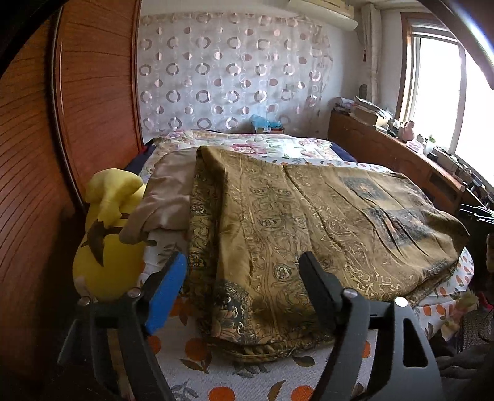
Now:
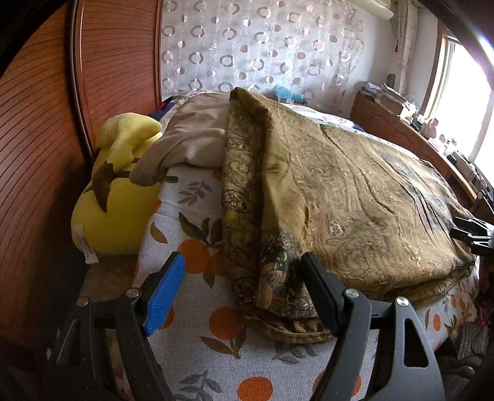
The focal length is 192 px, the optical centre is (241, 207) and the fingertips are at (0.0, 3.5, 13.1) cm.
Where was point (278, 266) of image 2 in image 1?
[224, 307]
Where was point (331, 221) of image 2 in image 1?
[277, 266]
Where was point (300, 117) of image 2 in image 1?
[262, 164]
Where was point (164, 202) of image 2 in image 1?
[147, 263]
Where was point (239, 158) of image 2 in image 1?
[200, 223]
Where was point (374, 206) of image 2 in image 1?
[326, 243]
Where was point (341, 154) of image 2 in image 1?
[299, 195]
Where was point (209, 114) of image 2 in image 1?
[177, 179]
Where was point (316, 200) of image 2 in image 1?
[259, 253]
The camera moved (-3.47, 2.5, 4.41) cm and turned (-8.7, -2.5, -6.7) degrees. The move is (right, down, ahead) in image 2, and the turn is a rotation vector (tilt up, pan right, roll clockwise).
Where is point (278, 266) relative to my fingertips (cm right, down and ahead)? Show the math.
Match in image 1: (224, 307)
Lens distortion: too large to triangulate
Estimated depth ≈ 10.0 cm
Right of the camera ≈ 2.0 cm
Down from the camera ≈ 3.2 cm
From the fingertips = (right, down, depth) - fingertips = (2.0, 3.2, 10.0) - (0.0, 3.5, 13.1) = (2.0, -0.3, -3.1) cm
Between the fingers? maybe
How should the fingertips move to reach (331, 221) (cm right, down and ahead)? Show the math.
Match in image 1: (277, 266)
Lens distortion: too large to triangulate
Estimated depth ≈ 13.9 cm
Right of the camera ≈ 7.1 cm
Down from the camera ≈ 1.1 cm
From the fingertips = (right, down, depth) - fingertips = (7.1, 1.1, 13.9) - (0.0, 3.5, 13.1) = (7.1, -2.4, 0.8) cm
Between the fingers? no
